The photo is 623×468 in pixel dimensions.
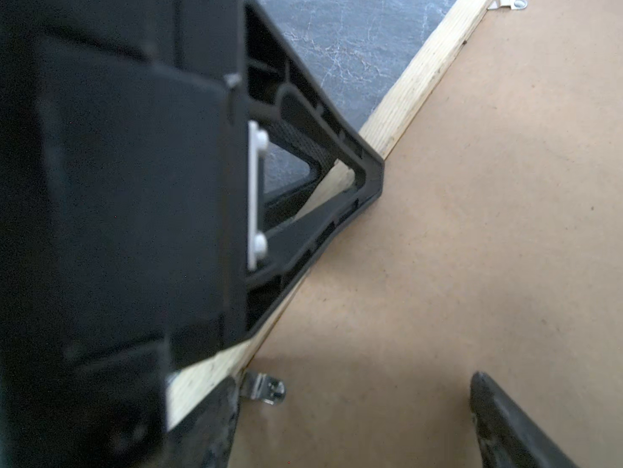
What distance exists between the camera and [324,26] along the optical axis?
0.566ft

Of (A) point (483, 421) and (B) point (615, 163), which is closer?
(A) point (483, 421)

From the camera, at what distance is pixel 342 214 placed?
0.100 meters

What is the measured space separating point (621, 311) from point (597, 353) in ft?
0.060

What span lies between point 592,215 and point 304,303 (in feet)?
0.401

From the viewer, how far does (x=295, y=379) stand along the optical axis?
0.349 feet

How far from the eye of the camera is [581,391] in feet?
0.282

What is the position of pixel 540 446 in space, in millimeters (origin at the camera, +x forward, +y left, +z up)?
(55, -48, -42)

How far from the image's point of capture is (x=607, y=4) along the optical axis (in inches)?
5.30

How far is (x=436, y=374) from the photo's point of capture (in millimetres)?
97

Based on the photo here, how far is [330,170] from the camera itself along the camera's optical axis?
13.0cm

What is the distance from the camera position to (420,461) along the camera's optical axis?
0.296 ft

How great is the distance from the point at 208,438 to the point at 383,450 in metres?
0.054

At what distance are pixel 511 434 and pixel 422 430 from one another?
0.037 meters

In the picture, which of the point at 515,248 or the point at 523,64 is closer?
the point at 515,248

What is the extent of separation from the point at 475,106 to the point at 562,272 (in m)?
0.080

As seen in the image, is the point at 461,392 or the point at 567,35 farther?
the point at 567,35

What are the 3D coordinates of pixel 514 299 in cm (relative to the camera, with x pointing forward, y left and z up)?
(9.8, -7.6, -2.3)

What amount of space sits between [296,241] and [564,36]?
0.178 m

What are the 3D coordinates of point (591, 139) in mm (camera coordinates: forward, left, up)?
(112, -127, 40)

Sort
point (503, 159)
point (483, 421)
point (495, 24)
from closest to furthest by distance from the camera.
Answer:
1. point (483, 421)
2. point (503, 159)
3. point (495, 24)

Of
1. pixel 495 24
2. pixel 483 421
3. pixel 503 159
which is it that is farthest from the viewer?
pixel 495 24

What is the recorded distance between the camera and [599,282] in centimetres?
9.4
